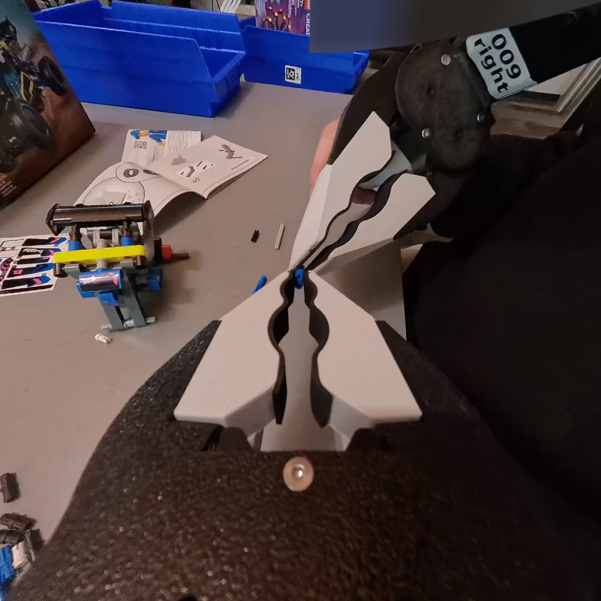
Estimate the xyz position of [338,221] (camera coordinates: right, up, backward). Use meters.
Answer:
(0.047, 0.098, -0.312)

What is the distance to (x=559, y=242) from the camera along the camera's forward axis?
0.519 ft

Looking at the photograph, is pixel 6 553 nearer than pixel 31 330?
Yes

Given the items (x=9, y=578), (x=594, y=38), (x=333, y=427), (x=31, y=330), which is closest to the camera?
(x=333, y=427)

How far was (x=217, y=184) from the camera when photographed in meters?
0.33

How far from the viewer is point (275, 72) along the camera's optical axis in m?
0.61

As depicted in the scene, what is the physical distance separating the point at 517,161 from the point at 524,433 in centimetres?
21.9

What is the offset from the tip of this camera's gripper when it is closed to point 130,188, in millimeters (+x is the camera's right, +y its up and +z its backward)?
(-192, 111, -131)

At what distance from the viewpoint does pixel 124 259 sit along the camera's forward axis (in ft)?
0.59

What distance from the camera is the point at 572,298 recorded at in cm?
14.1

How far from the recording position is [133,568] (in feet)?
0.13

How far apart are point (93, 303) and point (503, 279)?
1.094ft

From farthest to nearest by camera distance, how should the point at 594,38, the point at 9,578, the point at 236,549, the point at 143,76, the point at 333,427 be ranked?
the point at 143,76, the point at 9,578, the point at 594,38, the point at 333,427, the point at 236,549

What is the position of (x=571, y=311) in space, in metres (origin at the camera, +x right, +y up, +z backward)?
(0.150, -0.006, -0.139)

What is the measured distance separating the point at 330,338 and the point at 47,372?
22.8 cm

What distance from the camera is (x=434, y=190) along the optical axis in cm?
16.3

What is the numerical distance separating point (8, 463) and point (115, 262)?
0.14 metres

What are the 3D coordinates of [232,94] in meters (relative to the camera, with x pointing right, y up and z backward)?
(-0.137, 0.415, -0.509)

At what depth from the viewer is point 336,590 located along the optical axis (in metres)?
0.04

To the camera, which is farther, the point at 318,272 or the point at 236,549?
the point at 318,272

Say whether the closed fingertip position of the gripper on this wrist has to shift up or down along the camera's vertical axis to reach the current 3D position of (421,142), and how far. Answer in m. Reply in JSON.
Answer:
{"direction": "up", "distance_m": 0.082}

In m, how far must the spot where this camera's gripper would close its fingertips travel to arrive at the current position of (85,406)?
0.18

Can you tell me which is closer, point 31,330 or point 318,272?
point 318,272

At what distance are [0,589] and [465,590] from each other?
218 mm

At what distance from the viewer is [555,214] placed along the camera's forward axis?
16.9 centimetres

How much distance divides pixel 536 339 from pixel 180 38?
55.0cm

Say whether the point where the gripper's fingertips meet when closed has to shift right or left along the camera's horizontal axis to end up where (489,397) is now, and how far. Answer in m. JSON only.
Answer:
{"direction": "right", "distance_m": 0.119}
